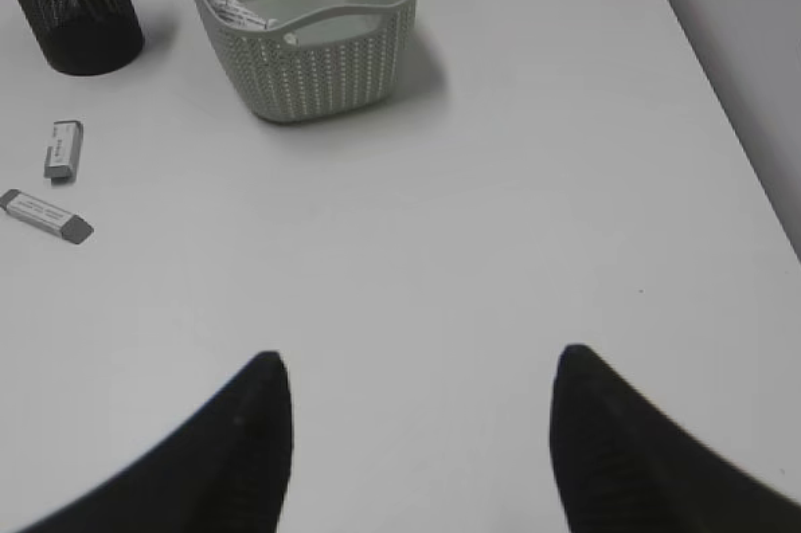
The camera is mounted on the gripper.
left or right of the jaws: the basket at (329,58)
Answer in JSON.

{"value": "left"}

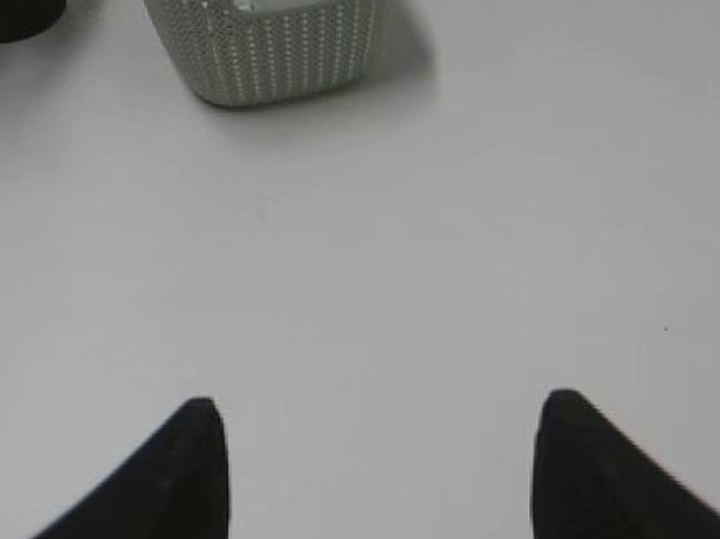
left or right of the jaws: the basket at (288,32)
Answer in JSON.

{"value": "left"}

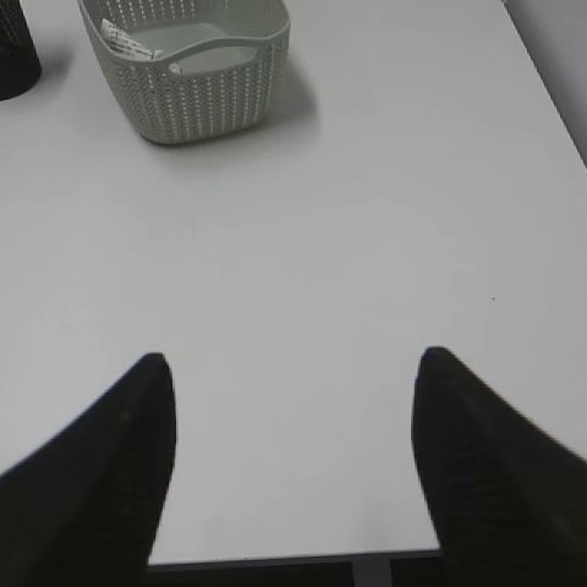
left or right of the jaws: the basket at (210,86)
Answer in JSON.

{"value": "left"}

